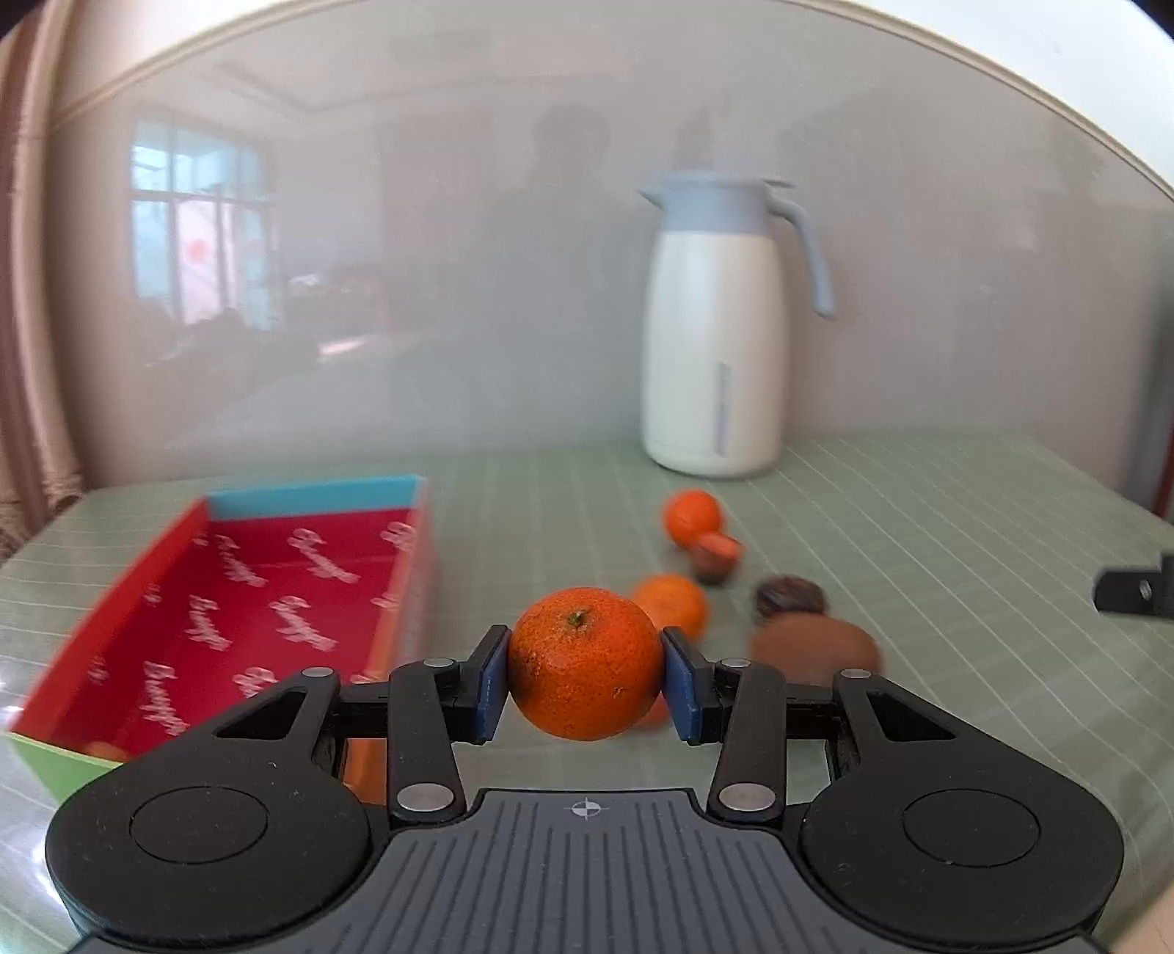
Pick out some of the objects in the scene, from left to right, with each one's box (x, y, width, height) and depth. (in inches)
1. red box: [12, 477, 419, 323]; 12.0 in
2. white thermal jug: [641, 171, 193, 306]; 16.6 in
3. dark brown fruit: [689, 532, 55, 54]; 12.1 in
4. dark brown fruit: [750, 612, 133, 74]; 7.9 in
5. dark brown fruit: [754, 575, 73, 45]; 10.3 in

